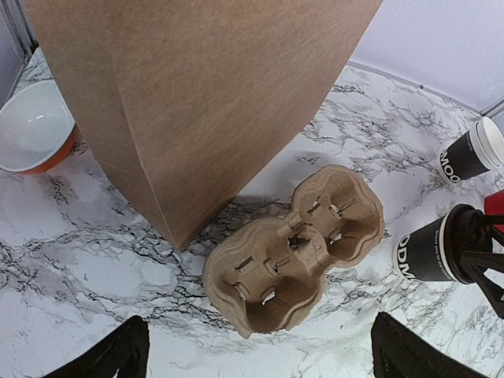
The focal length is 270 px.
I'm trying to figure out where the brown cardboard carrier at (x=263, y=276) is compared to the tips of the gripper fingers. Can you give me x, y, z in centimetres? The axes follow the camera: x right, y down, z forward. (0.6, 3.3, 17.8)
In centimetres, what are the coordinates of the cup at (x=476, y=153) in a camera-aligned frame (x right, y down, z forward) whose origin is the gripper's fingertip point? (35.1, -11.9, 23.0)
